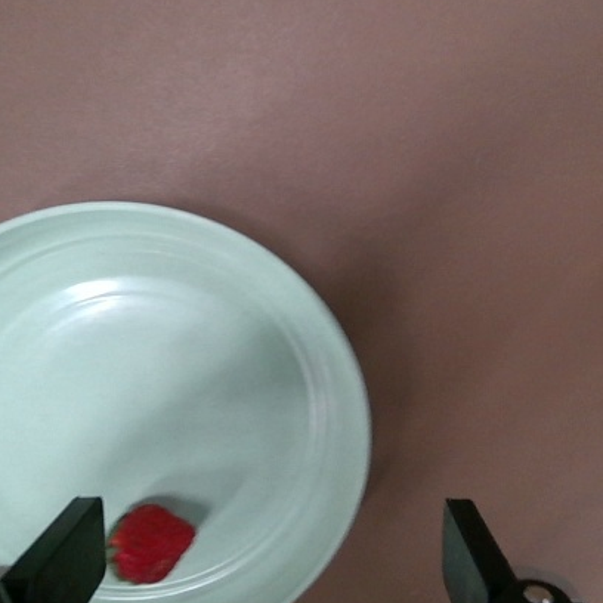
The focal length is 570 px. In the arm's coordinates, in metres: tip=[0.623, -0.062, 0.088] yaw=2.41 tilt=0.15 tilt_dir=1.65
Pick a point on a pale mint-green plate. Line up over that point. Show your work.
Pale mint-green plate: at (99, 361)
Where the gripper would land: (265, 400)
Error right in the image ≈ -0.069 m
Error up in the image ≈ 0.021 m
Image right, in the arm's axes = (cos(yaw), sin(yaw)) = (cos(2.41), sin(2.41)) = (-0.744, 0.668)
Image up, in the arm's axes = (-sin(yaw), cos(yaw)) = (-0.668, -0.744)
Move = error right × image right + error up × image up = -0.069 × (-0.744, 0.668) + 0.021 × (-0.668, -0.744) = (0.037, -0.062) m
Goal = tip + move = (0.623, -0.062) + (0.037, -0.062) = (0.660, -0.124) m
Length of the move = √(0.037² + (-0.062)²) = 0.072 m
Lined up to begin with (within 0.02 m)? 0.072 ≥ 0.02, so no
